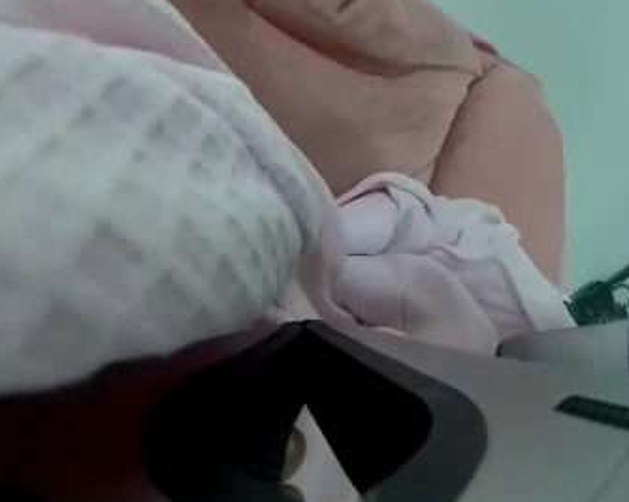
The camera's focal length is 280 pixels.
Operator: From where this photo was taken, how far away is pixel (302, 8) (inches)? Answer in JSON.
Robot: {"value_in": 5.2}
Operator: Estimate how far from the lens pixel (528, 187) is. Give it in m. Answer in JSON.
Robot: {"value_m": 0.259}
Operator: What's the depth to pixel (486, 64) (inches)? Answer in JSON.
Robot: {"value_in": 10.0}
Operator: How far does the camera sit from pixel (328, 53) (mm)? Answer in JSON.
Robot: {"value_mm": 160}
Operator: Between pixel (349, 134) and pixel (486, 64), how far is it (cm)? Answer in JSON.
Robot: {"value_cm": 22.0}
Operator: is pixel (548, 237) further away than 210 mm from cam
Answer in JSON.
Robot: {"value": true}
